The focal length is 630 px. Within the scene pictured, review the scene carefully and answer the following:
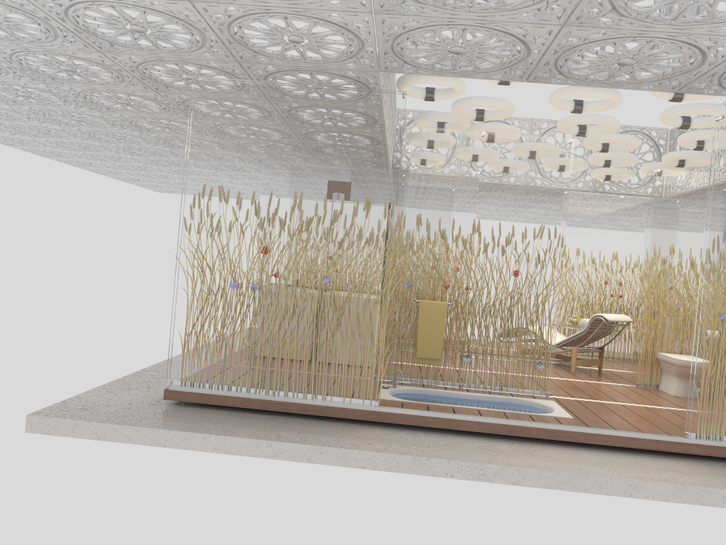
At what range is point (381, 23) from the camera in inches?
166

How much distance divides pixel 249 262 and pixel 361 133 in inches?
55.8

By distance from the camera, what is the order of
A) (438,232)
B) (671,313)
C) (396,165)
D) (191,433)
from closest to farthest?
1. (191,433)
2. (396,165)
3. (438,232)
4. (671,313)

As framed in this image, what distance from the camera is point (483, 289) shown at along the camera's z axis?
6367mm

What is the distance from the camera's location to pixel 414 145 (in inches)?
252

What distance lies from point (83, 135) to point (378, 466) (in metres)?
7.93

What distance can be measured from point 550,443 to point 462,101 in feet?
12.4

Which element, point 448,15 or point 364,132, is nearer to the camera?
point 448,15

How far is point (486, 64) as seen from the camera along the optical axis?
16.2 feet

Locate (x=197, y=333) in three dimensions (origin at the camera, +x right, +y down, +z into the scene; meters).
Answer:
(-1.39, 0.51, 5.28)

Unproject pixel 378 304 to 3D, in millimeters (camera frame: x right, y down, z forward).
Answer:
(126, 260, 5183)

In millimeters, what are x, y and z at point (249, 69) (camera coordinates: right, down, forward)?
(-997, -1791, 5543)

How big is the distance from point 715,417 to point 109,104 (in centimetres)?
708

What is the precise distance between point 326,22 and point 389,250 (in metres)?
1.82

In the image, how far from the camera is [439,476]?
4492 mm

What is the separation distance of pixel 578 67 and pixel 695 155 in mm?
4798

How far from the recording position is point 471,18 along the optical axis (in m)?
4.01

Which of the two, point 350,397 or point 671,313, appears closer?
point 350,397

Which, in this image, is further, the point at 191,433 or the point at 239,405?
the point at 239,405

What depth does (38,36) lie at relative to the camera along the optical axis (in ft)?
16.9

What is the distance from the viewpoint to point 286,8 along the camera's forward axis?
162 inches

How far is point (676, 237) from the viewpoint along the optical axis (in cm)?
747

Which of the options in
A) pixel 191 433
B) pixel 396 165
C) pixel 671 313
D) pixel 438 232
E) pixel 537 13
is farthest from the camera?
pixel 671 313
